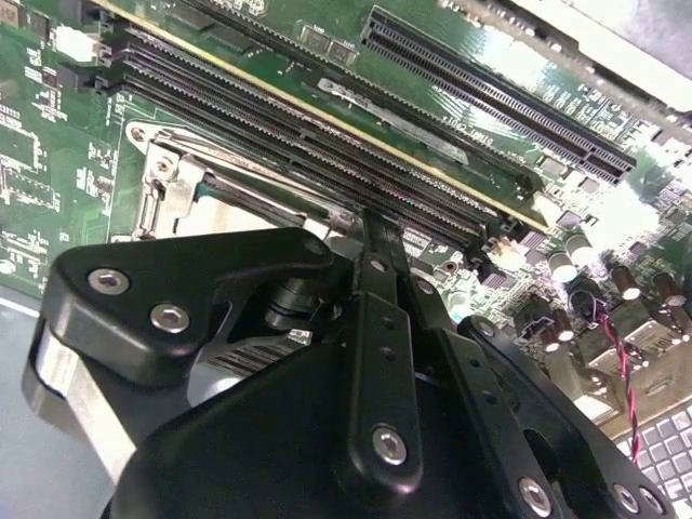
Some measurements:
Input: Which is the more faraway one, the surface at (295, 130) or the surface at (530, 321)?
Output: the surface at (530, 321)
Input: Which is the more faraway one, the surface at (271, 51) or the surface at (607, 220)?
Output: the surface at (607, 220)
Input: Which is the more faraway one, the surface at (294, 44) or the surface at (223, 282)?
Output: the surface at (294, 44)
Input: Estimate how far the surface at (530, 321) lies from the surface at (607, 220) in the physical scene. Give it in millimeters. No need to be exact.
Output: approximately 48 mm
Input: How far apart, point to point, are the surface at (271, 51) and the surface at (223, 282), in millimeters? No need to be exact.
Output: approximately 73 mm
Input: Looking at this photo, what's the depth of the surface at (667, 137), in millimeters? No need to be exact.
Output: approximately 131 mm
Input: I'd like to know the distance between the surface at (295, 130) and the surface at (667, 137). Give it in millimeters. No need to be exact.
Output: approximately 117 mm
